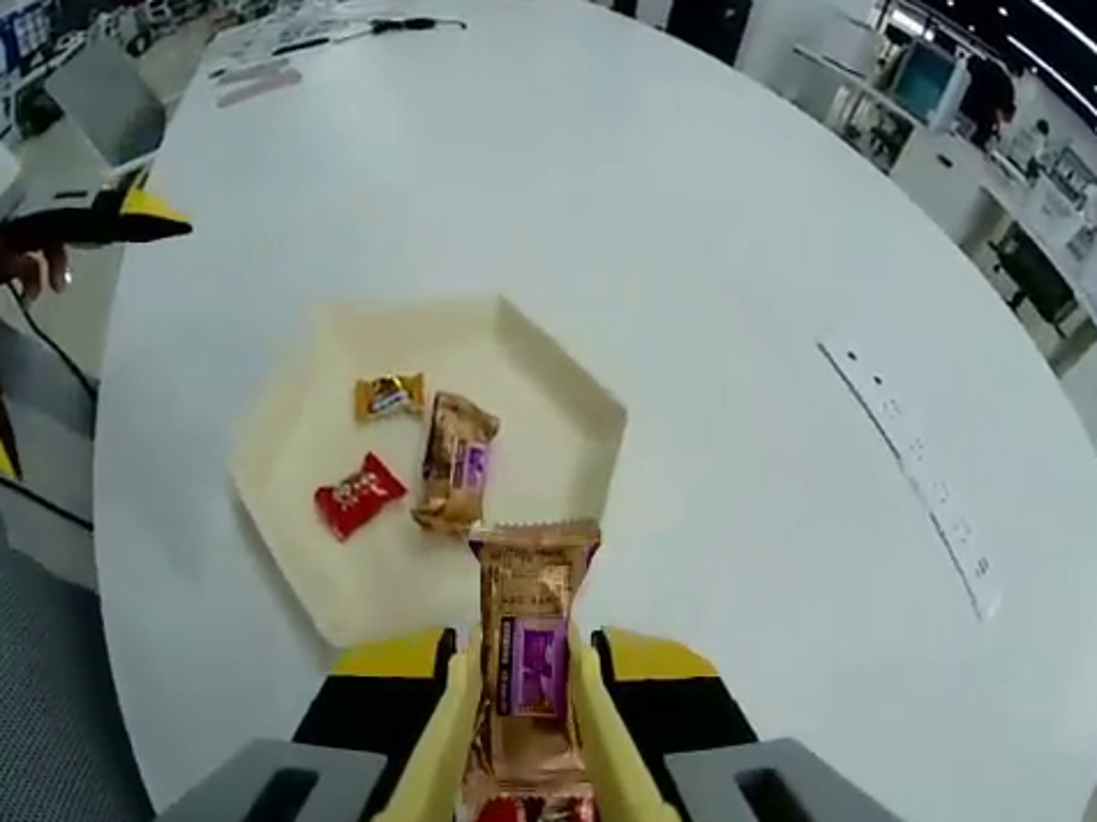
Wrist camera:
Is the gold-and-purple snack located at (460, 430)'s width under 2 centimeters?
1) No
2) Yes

1

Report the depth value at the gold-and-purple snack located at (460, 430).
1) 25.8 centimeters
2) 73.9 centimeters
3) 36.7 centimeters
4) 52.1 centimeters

1

